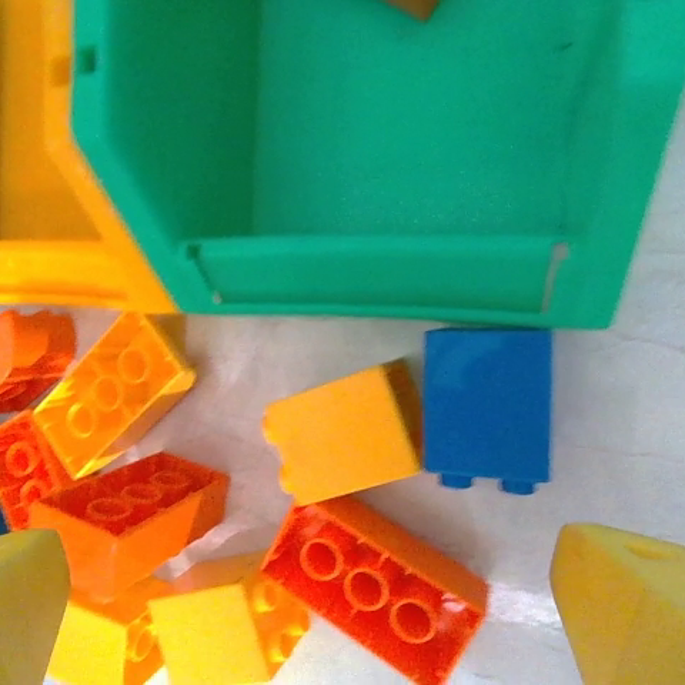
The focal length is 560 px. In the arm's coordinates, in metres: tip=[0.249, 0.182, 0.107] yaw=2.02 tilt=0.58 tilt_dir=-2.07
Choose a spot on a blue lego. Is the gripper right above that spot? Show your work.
Blue lego: at (487, 408)
Spot straight below the gripper: (391, 471)
Gap right in the image: about 0.026 m
Gap up in the image: about 0.019 m
Image right, in the arm's axes = (cos(yaw), sin(yaw)) = (cos(2.02), sin(2.02)) = (-0.434, 0.901)
Image up, in the arm's axes = (-sin(yaw), cos(yaw)) = (-0.901, -0.434)
Move = gap right * image right + gap up * image up = 0.026 * (-0.434, 0.901) + 0.019 * (-0.901, -0.434) = (-0.028, 0.015) m
New position = tip + move = (0.249, 0.182) + (-0.028, 0.015) = (0.221, 0.197) m
Distance to move = sqrt((-0.028)^2 + 0.015^2) = 0.032 m
Lined up (within 0.02 m)? 0.032 >= 0.02, so no
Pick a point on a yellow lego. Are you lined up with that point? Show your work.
Yellow lego: at (341, 430)
Spot straight below the gripper: (391, 471)
Gap right in the image: about -0.014 m
Gap up in the image: about 0.011 m
Image right, in the arm's axes = (cos(yaw), sin(yaw)) = (cos(2.02), sin(2.02)) = (-0.434, 0.901)
Image up, in the arm's axes = (-sin(yaw), cos(yaw)) = (-0.901, -0.434)
Move = gap right * image right + gap up * image up = -0.014 * (-0.434, 0.901) + 0.011 * (-0.901, -0.434) = (-0.004, -0.017) m
New position = tip + move = (0.249, 0.182) + (-0.004, -0.017) = (0.245, 0.165) m
Distance to move = sqrt((-0.004)^2 + (-0.017)^2) = 0.017 m
Lined up (within 0.02 m)? 0.017 < 0.02, so yes
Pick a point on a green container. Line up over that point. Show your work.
Green container: at (420, 271)
Spot straight below the gripper: (391, 471)
Gap right in the image: about 0.010 m
Gap up in the image: about 0.053 m
Image right, in the arm's axes = (cos(yaw), sin(yaw)) = (cos(2.02), sin(2.02)) = (-0.434, 0.901)
Image up, in the arm's axes = (-sin(yaw), cos(yaw)) = (-0.901, -0.434)
Move = gap right * image right + gap up * image up = 0.010 * (-0.434, 0.901) + 0.053 * (-0.901, -0.434) = (-0.052, -0.014) m
New position = tip + move = (0.249, 0.182) + (-0.052, -0.014) = (0.197, 0.168) m
Distance to move = sqrt((-0.052)^2 + (-0.014)^2) = 0.054 m
Already lined up (within 0.02 m)? 0.054 >= 0.02, so no
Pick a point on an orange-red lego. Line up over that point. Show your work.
Orange-red lego: at (377, 578)
Spot straight below the gripper: (391, 471)
Gap right in the image: about -0.007 m
Gap up in the image: about -0.035 m
Image right, in the arm's axes = (cos(yaw), sin(yaw)) = (cos(2.02), sin(2.02)) = (-0.434, 0.901)
Image up, in the arm's axes = (-sin(yaw), cos(yaw)) = (-0.901, -0.434)
Move = gap right * image right + gap up * image up = -0.007 * (-0.434, 0.901) + (-0.035) * (-0.901, -0.434) = (0.035, 0.009) m
New position = tip + move = (0.249, 0.182) + (0.035, 0.009) = (0.284, 0.191) m
Distance to move = sqrt(0.035^2 + 0.009^2) = 0.036 m
Already lined up (within 0.02 m)? 0.036 >= 0.02, so no
